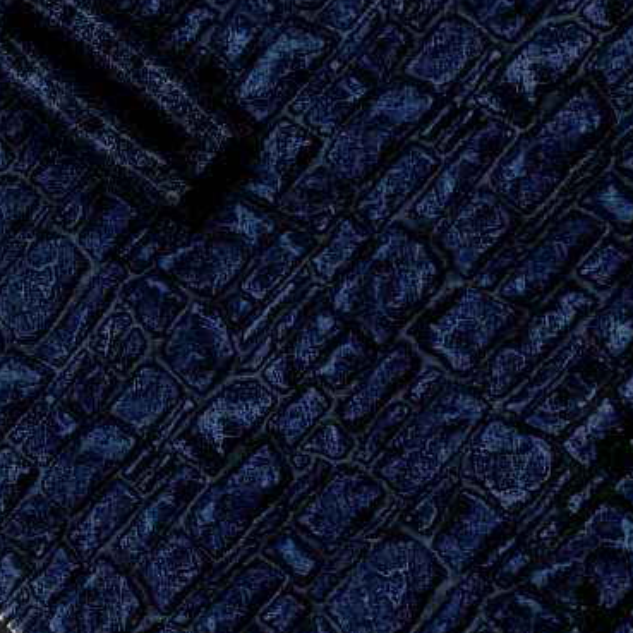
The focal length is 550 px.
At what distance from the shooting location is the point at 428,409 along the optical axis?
431 centimetres

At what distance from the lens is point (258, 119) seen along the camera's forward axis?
417 cm

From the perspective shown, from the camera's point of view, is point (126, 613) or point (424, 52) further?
point (126, 613)

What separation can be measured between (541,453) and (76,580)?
3.74 meters

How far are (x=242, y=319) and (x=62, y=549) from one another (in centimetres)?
240

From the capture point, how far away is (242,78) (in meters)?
4.15

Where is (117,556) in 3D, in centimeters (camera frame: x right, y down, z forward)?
(-162, 192, 439)

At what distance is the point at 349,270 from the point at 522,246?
49.3 inches

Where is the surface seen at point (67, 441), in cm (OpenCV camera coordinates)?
(-204, 102, 433)

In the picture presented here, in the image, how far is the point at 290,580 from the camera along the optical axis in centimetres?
439

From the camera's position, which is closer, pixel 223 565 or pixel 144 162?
pixel 144 162

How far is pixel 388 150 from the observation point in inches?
165

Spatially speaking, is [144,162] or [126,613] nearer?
[144,162]

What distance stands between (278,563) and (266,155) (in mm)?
3159

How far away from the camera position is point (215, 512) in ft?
14.3

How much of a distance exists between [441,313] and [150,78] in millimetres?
2823

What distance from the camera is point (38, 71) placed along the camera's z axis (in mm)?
3910

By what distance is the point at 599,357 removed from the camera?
4.28 metres

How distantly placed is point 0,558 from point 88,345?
76.0 inches

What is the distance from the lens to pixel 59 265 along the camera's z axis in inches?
167

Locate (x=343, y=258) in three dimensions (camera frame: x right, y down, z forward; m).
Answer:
(0.19, -0.46, 4.23)
